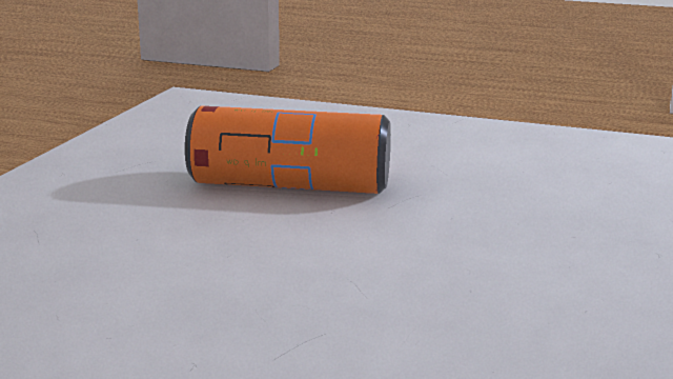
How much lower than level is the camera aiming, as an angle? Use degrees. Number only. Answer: 21
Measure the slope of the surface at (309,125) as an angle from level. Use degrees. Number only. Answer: 33
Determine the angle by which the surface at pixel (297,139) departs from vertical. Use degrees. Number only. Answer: 33
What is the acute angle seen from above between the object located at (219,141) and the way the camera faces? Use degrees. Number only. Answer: 82
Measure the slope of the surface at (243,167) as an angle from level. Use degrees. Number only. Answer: 76
